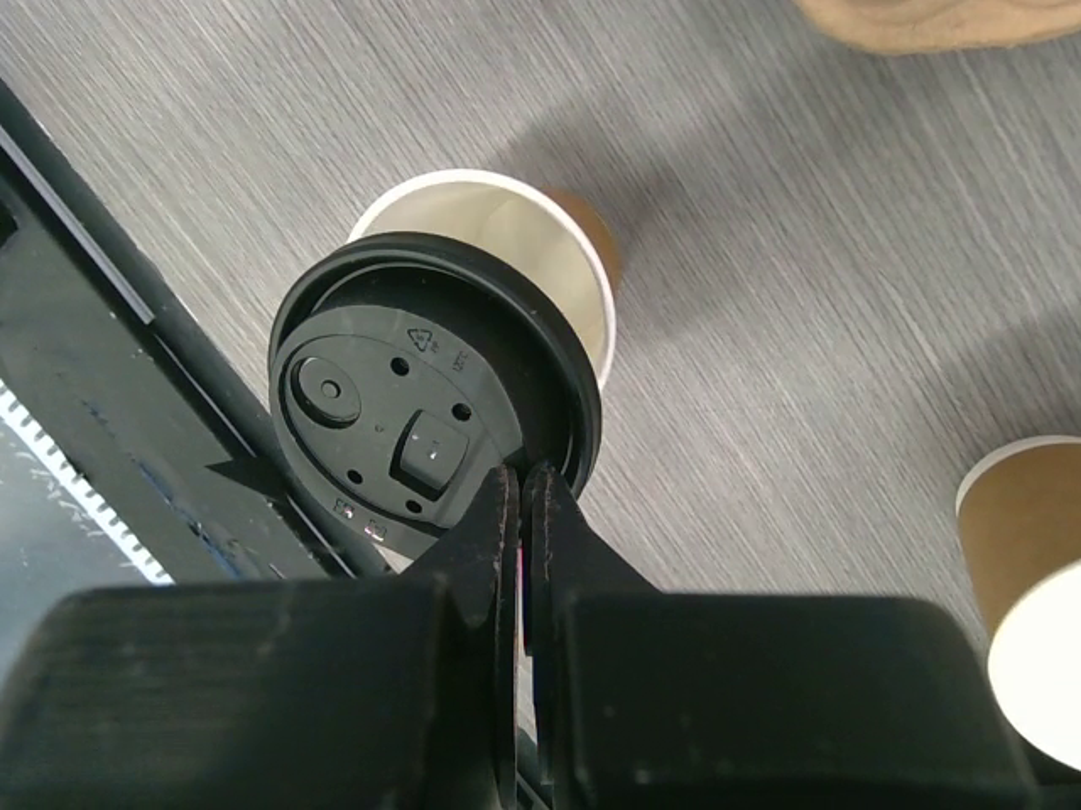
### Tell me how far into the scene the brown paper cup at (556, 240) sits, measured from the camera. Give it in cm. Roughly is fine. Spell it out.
nineteen centimetres

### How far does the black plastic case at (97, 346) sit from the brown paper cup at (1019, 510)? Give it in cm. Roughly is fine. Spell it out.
forty-three centimetres

